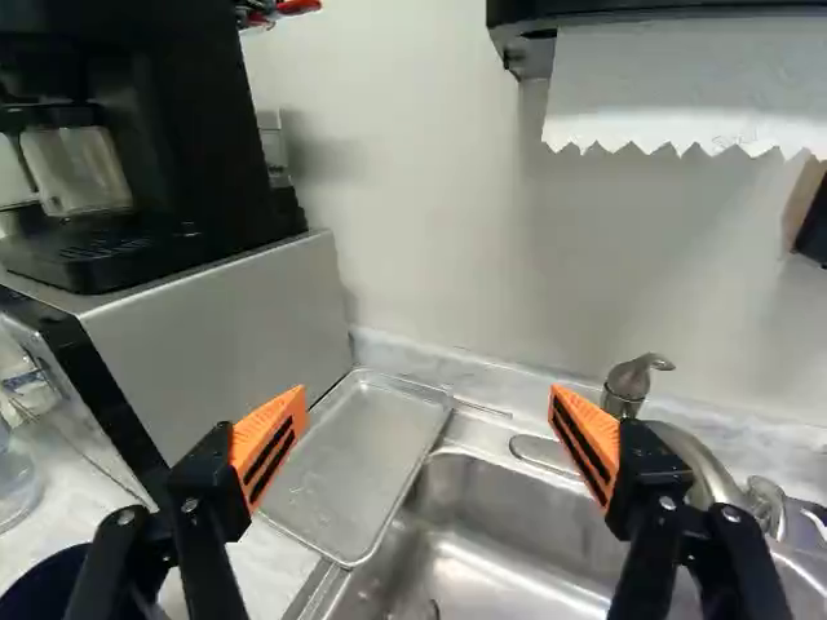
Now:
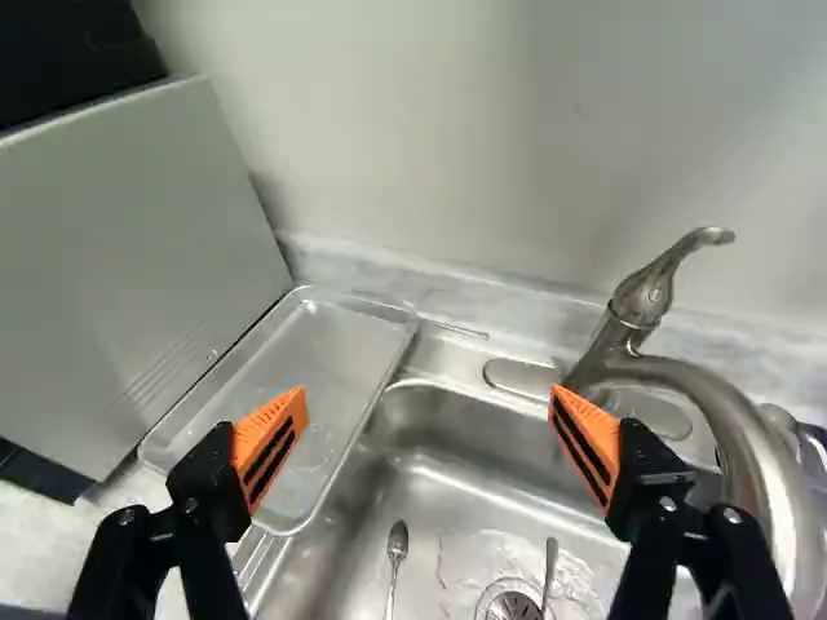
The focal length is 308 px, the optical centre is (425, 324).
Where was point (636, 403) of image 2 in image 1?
hidden
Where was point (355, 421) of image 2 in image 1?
[405, 476]
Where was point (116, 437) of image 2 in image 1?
hidden
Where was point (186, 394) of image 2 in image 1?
hidden
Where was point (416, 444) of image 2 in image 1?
[449, 521]
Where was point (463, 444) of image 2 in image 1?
[493, 519]
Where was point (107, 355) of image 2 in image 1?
[237, 405]
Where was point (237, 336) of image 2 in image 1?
[310, 404]
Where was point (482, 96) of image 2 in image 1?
[505, 247]
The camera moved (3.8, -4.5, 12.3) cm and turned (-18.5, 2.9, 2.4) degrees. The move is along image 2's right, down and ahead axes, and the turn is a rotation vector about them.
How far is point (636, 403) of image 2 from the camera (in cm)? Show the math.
Same point in image 1: hidden, so can't triangulate
Estimated depth ≈ 40.1 cm
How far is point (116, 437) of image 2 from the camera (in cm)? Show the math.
Same point in image 1: hidden, so can't triangulate
Estimated depth ≈ 32.2 cm
